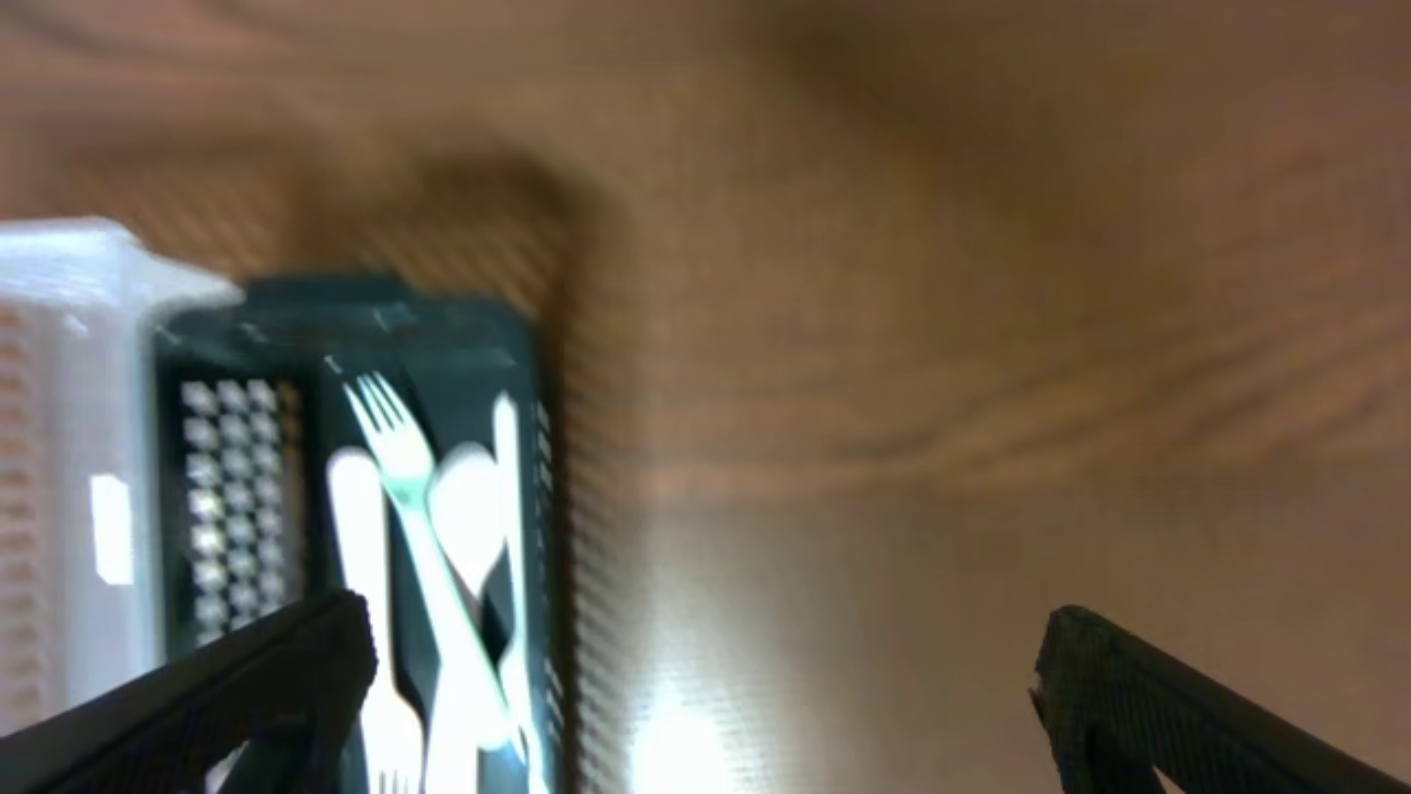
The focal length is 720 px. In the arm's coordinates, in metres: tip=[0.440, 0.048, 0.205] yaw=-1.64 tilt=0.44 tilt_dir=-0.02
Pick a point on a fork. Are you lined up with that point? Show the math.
Fork: at (389, 720)
Spot straight below the gripper: (712, 480)
Offset right in the image ≈ -0.140 m
Offset up in the image ≈ -0.106 m
Image right, in the arm's axes = (cos(yaw), sin(yaw)) = (cos(-1.64), sin(-1.64)) = (-0.069, -0.998)
Image up, in the arm's axes = (-sin(yaw), cos(yaw)) = (0.998, -0.069)
Move = offset right · image right + offset up · image up = -0.140 · (-0.069, -0.998) + (-0.106) · (0.998, -0.069) = (-0.096, 0.147) m
Target = tip + move = (0.440, 0.048) + (-0.096, 0.147) = (0.344, 0.195) m
Length of the move = √((-0.096)² + 0.147²) = 0.176 m
Lined up (within 0.02 m)? 0.176 ≥ 0.02, so no
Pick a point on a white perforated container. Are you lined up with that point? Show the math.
White perforated container: at (95, 640)
Spot straight below the gripper: (712, 480)
Offset right in the image ≈ -0.274 m
Offset up in the image ≈ -0.074 m
Image right, in the arm's axes = (cos(yaw), sin(yaw)) = (cos(-1.64), sin(-1.64)) = (-0.069, -0.998)
Image up, in the arm's axes = (-sin(yaw), cos(yaw)) = (0.998, -0.069)
Move = offset right · image right + offset up · image up = -0.274 · (-0.069, -0.998) + (-0.074) · (0.998, -0.069) = (-0.055, 0.279) m
Target = tip + move = (0.440, 0.048) + (-0.055, 0.279) = (0.385, 0.327) m
Length of the move = √((-0.055)² + 0.279²) = 0.284 m
Lined up (within 0.02 m)? 0.284 ≥ 0.02, so no
